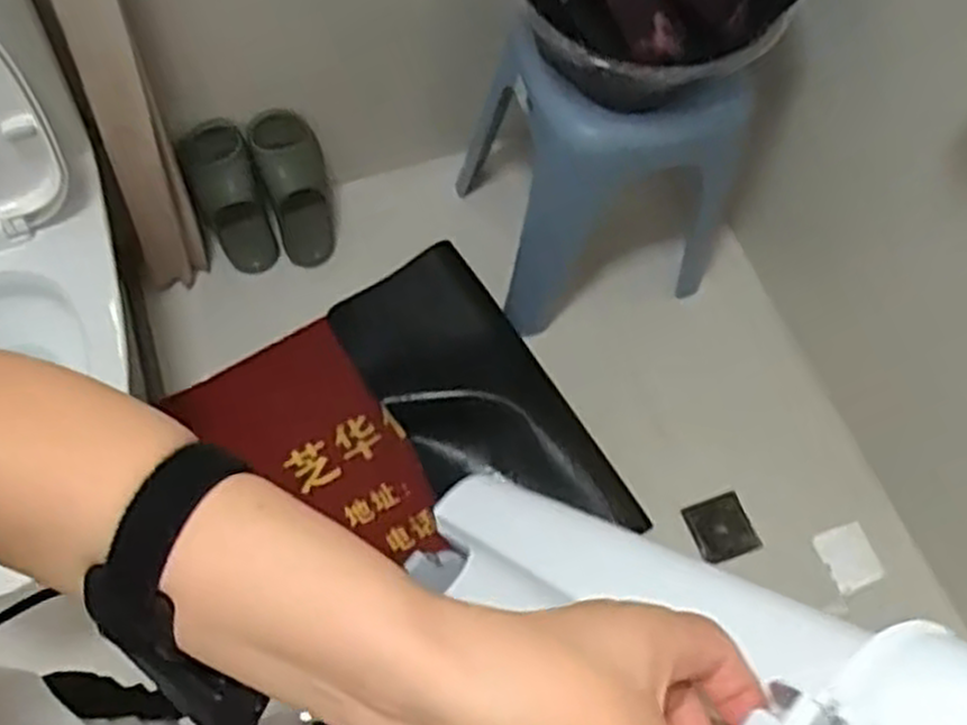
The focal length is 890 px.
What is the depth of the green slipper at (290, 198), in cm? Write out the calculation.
Edge pixels: (270, 110), (324, 263)
Physical span parallel to the image plane ≈ 28.0 cm
Span in the image = sqrt((324 - 270)^2 + (263 - 110)^2) = 162 px
Distance from the camera = focal length * physical span / span in the image = 890 * 28.0 / 162 = 153.8 cm
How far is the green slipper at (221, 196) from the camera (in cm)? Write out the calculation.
Edge pixels: (203, 123), (253, 274)
Physical span parallel to the image plane ≈ 27.3 cm
Span in the image = sqrt((253 - 203)^2 + (274 - 123)^2) = 159 px
Distance from the camera = focal length * physical span / span in the image = 890 * 27.3 / 159 = 152.8 cm
